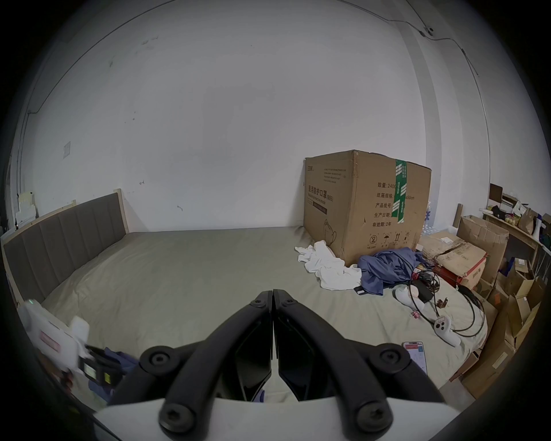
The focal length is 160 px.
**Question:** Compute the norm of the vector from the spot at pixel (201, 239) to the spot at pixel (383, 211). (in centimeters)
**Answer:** Roughly 100 cm.

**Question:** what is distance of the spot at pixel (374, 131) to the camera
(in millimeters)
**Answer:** Roughly 1051 mm.

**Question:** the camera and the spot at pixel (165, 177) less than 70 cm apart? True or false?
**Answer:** False.

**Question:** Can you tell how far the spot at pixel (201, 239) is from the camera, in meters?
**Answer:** Roughly 0.95 m.

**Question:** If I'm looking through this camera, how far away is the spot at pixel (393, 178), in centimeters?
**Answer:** Roughly 55 cm.

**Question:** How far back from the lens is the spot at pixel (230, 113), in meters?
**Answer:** Roughly 0.93 m.

